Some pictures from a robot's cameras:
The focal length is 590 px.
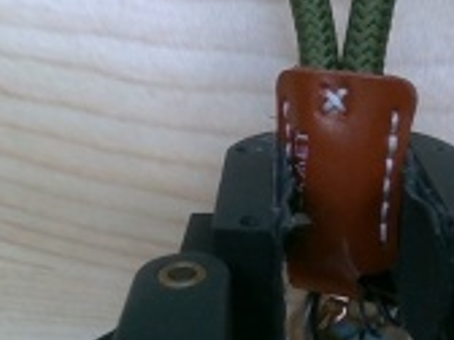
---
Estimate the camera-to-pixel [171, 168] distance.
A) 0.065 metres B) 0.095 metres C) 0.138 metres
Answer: C
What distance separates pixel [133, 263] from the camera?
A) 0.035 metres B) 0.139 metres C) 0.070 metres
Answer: B
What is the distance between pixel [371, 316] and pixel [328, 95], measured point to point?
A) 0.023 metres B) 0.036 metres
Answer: B
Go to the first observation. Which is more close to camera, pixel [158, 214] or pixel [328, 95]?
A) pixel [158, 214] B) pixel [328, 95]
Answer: B
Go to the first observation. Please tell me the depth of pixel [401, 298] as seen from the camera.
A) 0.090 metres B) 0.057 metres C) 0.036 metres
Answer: A
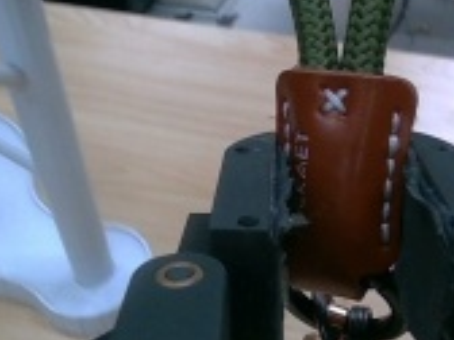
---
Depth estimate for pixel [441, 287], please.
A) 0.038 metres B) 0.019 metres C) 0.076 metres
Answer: C
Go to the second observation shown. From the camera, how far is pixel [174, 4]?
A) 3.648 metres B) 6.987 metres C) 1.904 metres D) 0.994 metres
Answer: C
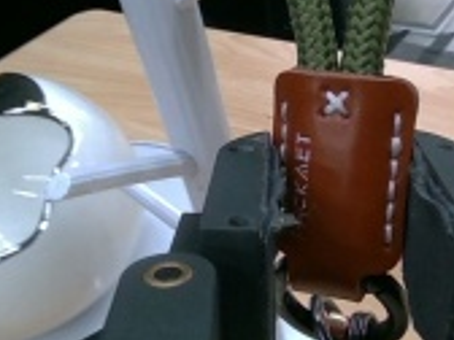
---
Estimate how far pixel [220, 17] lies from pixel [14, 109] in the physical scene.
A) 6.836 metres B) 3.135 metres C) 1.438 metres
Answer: C
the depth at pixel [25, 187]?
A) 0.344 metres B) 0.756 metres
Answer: A
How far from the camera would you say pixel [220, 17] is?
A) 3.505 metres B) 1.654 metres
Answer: B
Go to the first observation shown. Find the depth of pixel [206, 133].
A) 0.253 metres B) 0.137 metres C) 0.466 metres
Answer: B
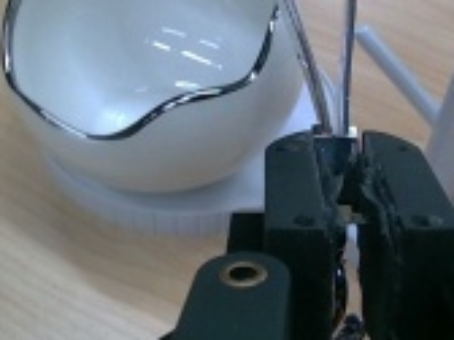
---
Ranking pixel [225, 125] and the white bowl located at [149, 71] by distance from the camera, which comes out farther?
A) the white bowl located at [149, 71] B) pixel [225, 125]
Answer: A
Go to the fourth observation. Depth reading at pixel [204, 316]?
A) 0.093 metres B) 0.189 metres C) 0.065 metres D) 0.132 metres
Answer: C
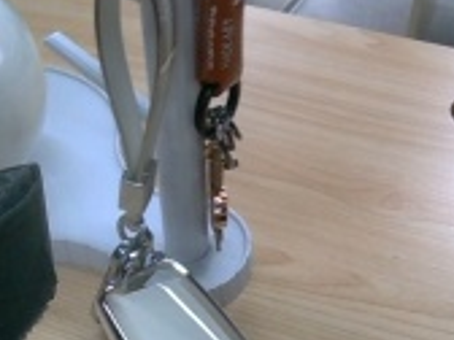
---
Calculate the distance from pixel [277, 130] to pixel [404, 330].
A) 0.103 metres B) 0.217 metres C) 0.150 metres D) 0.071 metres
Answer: C
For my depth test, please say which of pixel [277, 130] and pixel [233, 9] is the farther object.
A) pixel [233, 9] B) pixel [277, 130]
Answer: B
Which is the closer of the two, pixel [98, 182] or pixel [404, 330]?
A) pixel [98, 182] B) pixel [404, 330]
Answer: B
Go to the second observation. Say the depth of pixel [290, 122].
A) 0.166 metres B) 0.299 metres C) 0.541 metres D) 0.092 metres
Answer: D
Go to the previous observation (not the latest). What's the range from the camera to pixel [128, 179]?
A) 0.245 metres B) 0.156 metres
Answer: A
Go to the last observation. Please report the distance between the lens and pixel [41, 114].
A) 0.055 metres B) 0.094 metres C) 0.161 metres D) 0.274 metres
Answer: D
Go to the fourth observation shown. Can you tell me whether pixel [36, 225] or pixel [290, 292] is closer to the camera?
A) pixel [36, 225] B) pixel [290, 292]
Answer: B
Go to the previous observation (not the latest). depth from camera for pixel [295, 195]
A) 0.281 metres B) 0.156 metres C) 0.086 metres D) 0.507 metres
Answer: C
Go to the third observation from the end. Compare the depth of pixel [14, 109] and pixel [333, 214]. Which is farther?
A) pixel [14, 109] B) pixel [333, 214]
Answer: A
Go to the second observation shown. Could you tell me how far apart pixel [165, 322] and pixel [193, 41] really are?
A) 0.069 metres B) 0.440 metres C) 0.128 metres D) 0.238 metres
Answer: B
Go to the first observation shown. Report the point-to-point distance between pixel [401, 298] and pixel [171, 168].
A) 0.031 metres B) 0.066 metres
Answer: B
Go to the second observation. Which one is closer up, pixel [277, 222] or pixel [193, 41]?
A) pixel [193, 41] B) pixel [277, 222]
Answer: B
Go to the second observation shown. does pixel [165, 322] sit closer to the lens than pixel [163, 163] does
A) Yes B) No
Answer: A
